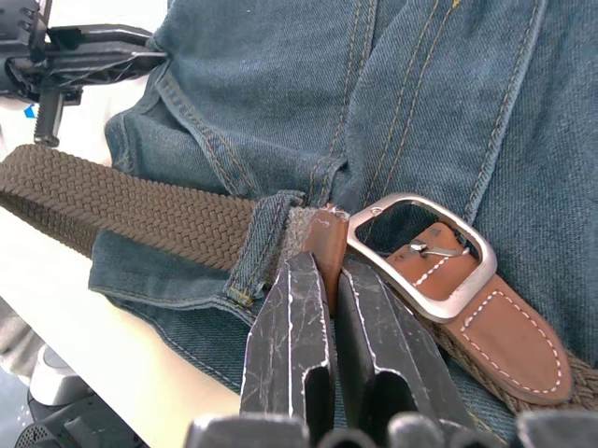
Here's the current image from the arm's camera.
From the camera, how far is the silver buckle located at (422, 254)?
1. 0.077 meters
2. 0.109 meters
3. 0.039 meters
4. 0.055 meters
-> 2
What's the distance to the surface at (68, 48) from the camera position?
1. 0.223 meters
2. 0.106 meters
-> 1
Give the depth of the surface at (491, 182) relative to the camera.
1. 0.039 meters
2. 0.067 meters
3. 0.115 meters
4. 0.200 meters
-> 3
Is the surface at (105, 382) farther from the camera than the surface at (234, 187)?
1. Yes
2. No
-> 1
